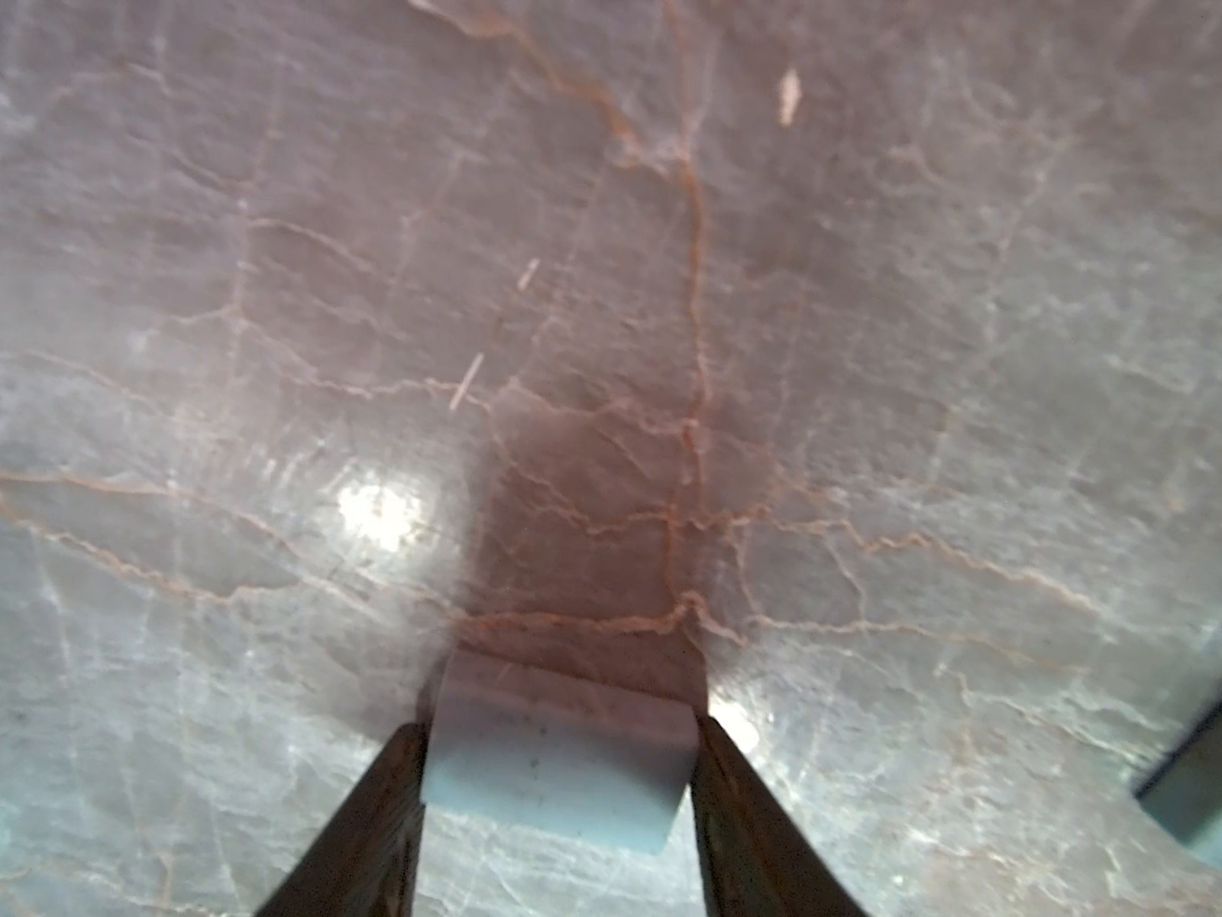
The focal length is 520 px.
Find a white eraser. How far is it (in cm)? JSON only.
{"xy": [555, 753], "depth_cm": 8.6}
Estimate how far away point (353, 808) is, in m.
0.073
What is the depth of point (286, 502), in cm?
8.7
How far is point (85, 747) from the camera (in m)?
0.103
